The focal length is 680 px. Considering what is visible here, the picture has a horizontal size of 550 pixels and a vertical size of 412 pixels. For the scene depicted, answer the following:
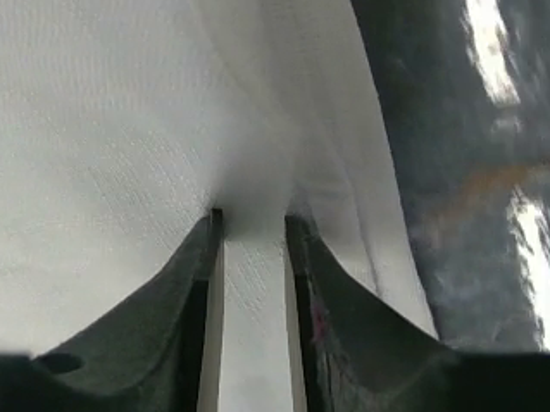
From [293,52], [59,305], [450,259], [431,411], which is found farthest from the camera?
[59,305]

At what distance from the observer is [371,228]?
0.151m

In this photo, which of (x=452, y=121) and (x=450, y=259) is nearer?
(x=452, y=121)

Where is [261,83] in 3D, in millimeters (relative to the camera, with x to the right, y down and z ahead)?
(-3, -24, 129)

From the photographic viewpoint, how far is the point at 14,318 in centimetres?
18.6

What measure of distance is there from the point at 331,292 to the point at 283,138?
45mm

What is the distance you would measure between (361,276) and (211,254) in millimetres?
45

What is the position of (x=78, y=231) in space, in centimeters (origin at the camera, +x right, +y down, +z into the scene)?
(-4.7, 0.6, 16.2)

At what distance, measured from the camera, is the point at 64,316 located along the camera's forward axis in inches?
7.25

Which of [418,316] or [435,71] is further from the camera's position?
[418,316]

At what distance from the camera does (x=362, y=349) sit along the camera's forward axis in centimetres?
8.1

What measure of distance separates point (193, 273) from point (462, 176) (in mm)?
61

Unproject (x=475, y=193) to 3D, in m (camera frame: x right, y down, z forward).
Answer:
(0.042, -0.003, 0.142)

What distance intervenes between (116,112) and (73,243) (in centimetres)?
4.2

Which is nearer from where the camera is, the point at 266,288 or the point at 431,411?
the point at 431,411

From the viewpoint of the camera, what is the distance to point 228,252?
16.2 cm

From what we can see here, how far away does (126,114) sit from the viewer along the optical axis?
13.8 cm

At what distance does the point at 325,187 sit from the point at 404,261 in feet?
0.090

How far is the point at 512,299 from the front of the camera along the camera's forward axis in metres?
0.161

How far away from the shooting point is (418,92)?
0.128 m

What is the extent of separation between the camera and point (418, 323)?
0.168 metres

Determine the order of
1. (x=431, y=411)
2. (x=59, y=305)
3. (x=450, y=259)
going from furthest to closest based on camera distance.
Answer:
(x=59, y=305) > (x=450, y=259) > (x=431, y=411)
